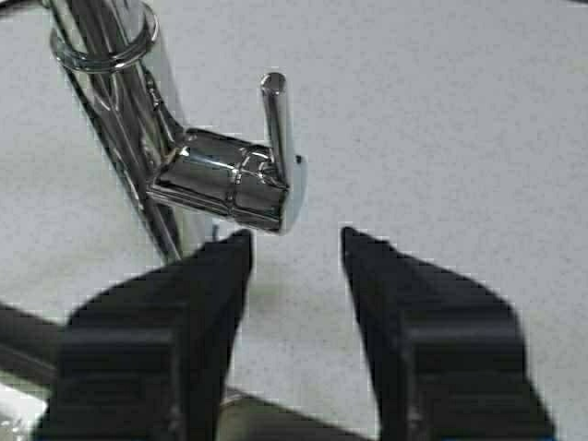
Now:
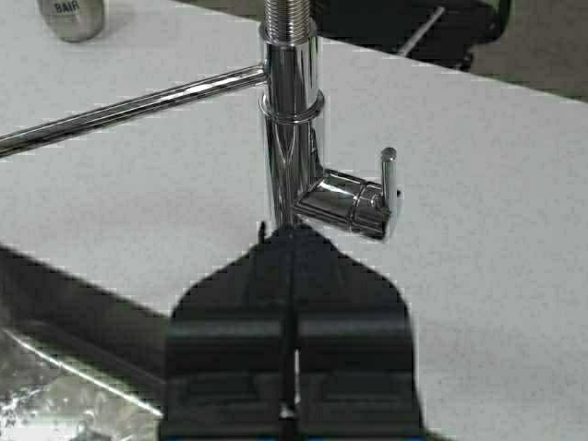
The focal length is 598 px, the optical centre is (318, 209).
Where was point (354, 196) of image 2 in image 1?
[233, 169]
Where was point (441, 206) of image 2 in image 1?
[379, 141]
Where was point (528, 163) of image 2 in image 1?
[482, 79]
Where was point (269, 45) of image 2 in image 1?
out of view
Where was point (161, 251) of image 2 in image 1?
[25, 228]
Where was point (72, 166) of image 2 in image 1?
out of view
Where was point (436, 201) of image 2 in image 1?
[372, 135]
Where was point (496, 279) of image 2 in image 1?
[448, 230]
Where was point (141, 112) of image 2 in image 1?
out of view
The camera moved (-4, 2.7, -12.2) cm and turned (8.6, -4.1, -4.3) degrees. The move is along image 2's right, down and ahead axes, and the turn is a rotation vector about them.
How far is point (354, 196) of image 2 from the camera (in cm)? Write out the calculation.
In image 1: (233, 169)
Lens distortion: small
With the camera's turn undone = (233, 169) rotated by (-8.6, 4.1, 4.3) degrees = (276, 254)
Disparity in x = 276 − 354 = -78 px
Pixels from centre = 276 − 318 = -42 px
Depth = (focal length × move right − pixels from centre × move ahead) / disparity = (598 × (-4) − (-42) × (-12.2)) / (-78) = (-2392 − 512.4) / (-78) = -2904.4 / (-78) = 37.2 cm
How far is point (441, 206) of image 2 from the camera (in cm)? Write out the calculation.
In image 1: (379, 141)
Lens distortion: small
With the camera's turn undone = (379, 141) rotated by (-8.6, 4.1, 4.3) degrees = (424, 237)
Disparity in y = 237 − 206 = 31 px
Pixels from centre = 237 − 209 = 28 px
Depth = (focal length × move down − pixels from centre × move ahead) / disparity = (598 × 2.7 − 28 × (-12.2)) / 31 = (1614.6 − (-341.6)) / 31 = 1956.2 / 31 = 63.1 cm
